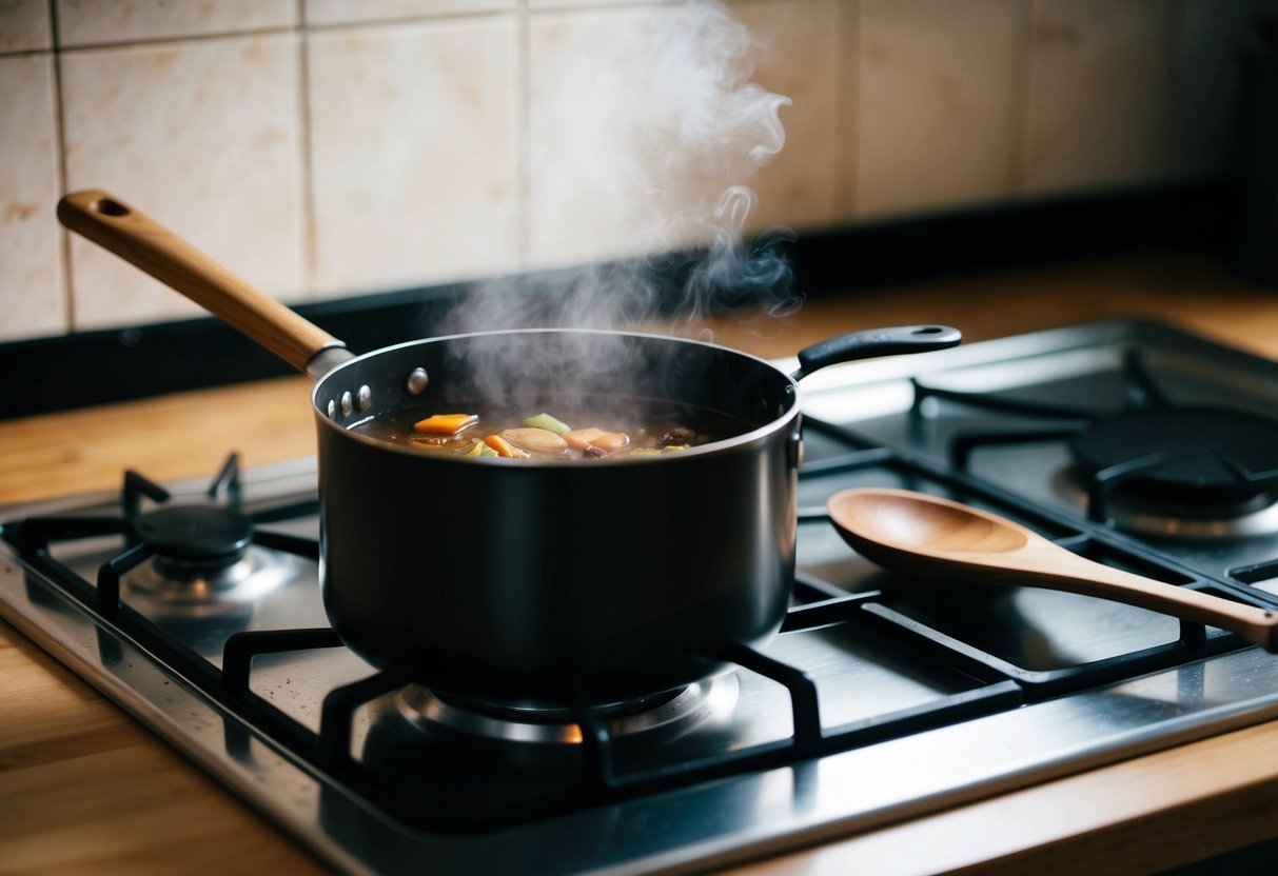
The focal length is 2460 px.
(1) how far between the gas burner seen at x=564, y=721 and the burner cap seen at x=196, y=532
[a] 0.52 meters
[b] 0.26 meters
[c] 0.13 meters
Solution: b
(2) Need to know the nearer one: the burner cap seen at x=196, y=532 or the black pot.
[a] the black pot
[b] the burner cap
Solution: a
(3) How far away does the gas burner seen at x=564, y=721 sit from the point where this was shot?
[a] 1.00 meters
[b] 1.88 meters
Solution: a
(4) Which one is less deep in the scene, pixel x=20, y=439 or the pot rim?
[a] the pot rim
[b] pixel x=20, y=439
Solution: a
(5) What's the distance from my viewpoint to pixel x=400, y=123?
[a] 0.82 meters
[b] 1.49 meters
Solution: b
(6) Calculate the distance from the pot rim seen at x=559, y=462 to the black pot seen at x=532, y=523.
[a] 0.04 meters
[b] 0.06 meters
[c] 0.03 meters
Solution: c
